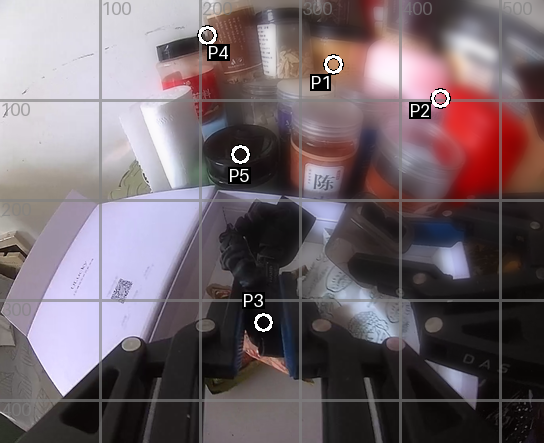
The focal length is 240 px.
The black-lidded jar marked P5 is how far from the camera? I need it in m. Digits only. 0.234
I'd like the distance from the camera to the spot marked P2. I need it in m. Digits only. 0.205
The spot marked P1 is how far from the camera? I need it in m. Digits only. 0.258
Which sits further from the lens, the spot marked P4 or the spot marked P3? spot marked P4
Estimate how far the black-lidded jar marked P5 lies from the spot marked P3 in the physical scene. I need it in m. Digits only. 0.177
